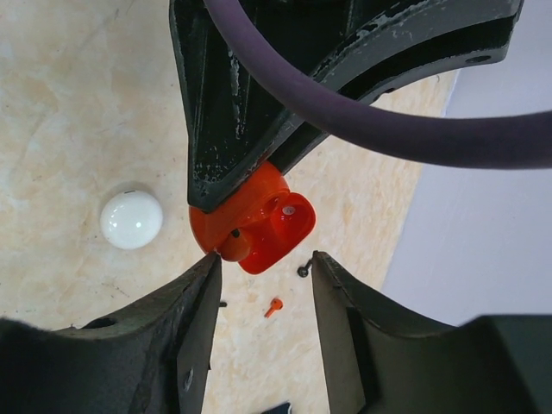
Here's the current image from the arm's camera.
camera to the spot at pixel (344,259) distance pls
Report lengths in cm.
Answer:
Roughly 59.1 cm.
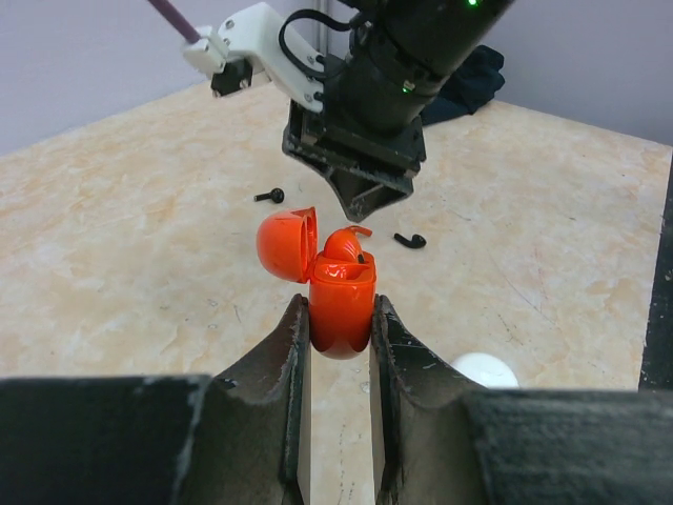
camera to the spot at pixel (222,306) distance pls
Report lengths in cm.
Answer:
Roughly 34.0 cm.
